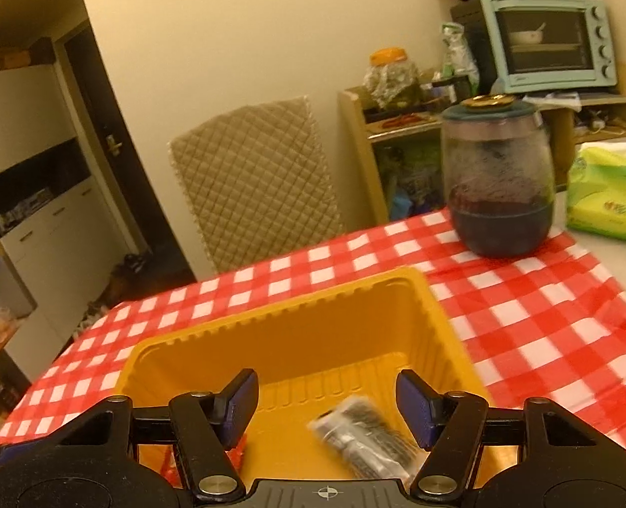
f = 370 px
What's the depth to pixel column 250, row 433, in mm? 277 mm
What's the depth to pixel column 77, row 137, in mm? 2559 mm
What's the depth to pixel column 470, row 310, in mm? 323 mm
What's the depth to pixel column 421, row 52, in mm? 1094 mm
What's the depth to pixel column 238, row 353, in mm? 318 mm
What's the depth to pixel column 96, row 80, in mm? 2519 mm
